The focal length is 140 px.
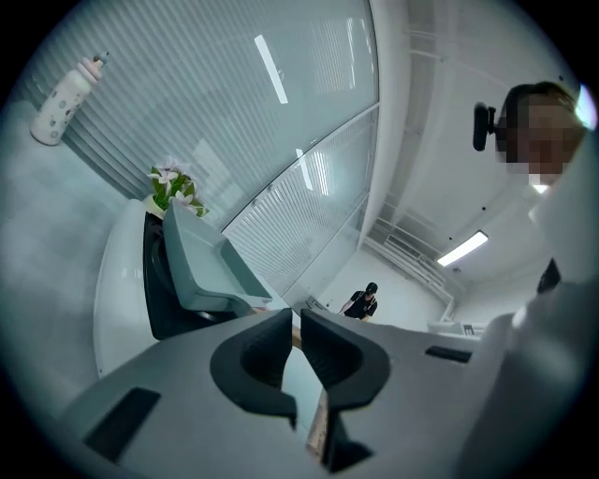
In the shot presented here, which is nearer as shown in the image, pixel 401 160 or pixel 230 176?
pixel 230 176

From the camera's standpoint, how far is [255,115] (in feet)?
1.263

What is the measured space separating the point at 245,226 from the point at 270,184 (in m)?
0.230

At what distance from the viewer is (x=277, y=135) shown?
49.2 cm

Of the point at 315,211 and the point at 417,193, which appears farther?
the point at 417,193

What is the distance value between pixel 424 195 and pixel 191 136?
3.321m

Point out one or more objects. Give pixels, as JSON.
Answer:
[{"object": "pan", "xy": [201, 257]}]

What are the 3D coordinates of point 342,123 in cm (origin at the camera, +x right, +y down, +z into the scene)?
(26.3, -70.9, 69.6)

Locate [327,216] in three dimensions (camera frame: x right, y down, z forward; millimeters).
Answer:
(253, -204, 1240)

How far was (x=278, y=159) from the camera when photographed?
1.864 ft

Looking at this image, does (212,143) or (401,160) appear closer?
(212,143)

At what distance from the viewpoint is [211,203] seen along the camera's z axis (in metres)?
0.466

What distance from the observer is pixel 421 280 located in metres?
2.828

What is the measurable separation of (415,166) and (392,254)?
212.8 centimetres

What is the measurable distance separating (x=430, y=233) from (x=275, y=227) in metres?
3.583

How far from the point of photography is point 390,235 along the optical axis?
10.014ft

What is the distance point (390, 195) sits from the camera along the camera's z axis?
9.262 feet

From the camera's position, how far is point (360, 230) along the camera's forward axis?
105.59 inches
